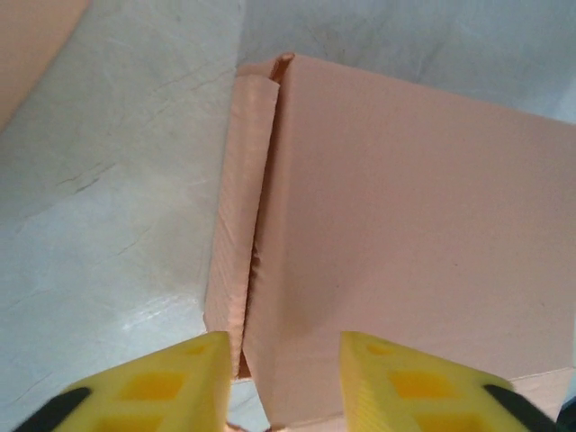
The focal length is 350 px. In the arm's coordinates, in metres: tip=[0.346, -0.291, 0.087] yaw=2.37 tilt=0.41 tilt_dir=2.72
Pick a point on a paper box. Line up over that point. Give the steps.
Paper box: pixel (400, 211)
Going straight down, the gripper lands at: (279, 340)
Error right in the picture ~ 0.045 m
Error up in the picture ~ 0.030 m
Picture right, in the arm's axes = (cos(yaw), sin(yaw)) = (cos(2.37), sin(2.37)) = (-0.717, 0.697)
Picture up, in the arm's axes = (-sin(yaw), cos(yaw)) = (-0.697, -0.717)
Move = error right * picture right + error up * picture up = 0.045 * (-0.717, 0.697) + 0.030 * (-0.697, -0.717) = (-0.053, 0.010) m
Target = tip + move = (0.346, -0.291) + (-0.053, 0.010) = (0.293, -0.281) m
Distance to move = sqrt((-0.053)**2 + 0.010**2) = 0.054 m
Lined up already (within 0.02 m)? 0.054 >= 0.02, so no
